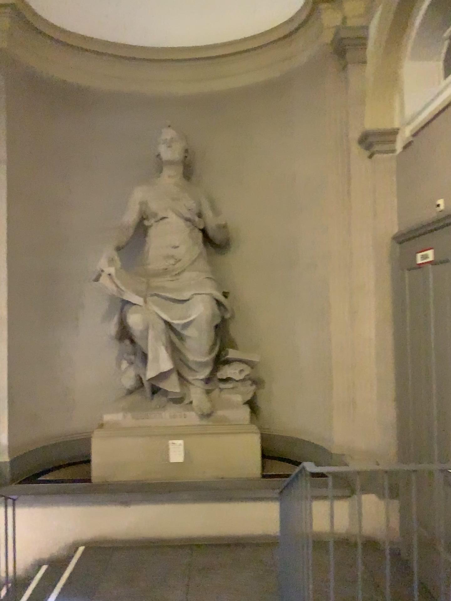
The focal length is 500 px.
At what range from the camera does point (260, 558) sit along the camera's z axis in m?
4.25

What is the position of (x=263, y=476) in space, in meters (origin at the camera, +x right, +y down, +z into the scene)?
(0.38, 1.81, 4.95)

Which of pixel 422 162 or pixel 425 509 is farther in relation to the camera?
pixel 422 162

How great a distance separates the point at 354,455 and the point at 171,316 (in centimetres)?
221

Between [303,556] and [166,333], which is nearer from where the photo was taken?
[303,556]

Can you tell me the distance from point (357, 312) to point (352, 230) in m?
0.79

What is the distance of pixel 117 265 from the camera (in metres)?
4.86

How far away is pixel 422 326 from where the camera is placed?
3.69 metres

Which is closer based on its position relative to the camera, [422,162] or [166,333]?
[422,162]

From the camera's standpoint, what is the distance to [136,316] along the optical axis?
4.77 metres

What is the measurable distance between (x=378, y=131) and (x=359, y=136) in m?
0.23

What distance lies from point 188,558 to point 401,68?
4600 millimetres

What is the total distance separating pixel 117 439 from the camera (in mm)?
4758

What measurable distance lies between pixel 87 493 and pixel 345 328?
2811mm

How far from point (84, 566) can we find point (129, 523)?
1.66 feet

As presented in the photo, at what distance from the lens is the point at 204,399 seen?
497 cm

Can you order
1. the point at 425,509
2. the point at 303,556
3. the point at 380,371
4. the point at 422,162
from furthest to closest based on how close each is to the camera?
the point at 380,371 → the point at 422,162 → the point at 425,509 → the point at 303,556

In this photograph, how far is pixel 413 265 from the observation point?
3.85 metres

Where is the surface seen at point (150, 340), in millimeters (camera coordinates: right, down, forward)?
(-702, 440, 4730)

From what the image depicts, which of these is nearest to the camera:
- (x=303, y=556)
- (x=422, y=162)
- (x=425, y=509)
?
(x=303, y=556)

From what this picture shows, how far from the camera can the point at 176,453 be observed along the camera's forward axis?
15.8 feet

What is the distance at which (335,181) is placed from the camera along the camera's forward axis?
494 cm

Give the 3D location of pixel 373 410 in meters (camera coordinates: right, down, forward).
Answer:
(1.39, 1.09, 4.66)
